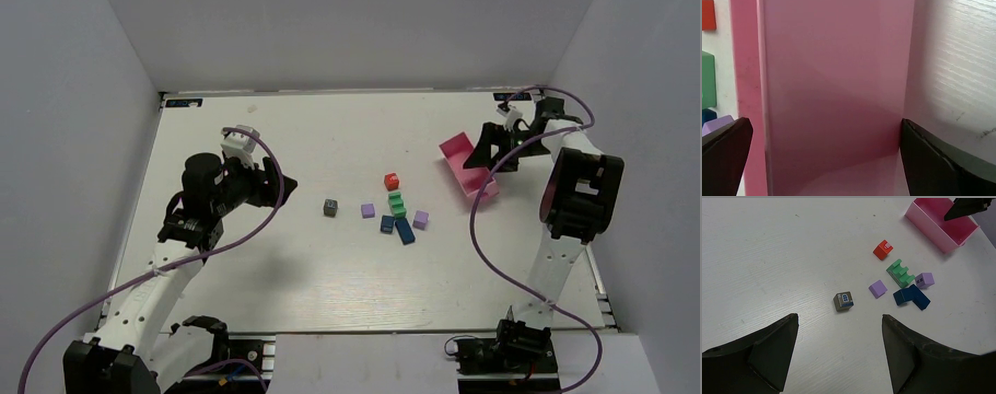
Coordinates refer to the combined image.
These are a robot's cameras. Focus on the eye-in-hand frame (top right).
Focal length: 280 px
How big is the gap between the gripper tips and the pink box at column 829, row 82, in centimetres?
Close to 3.9 centimetres.

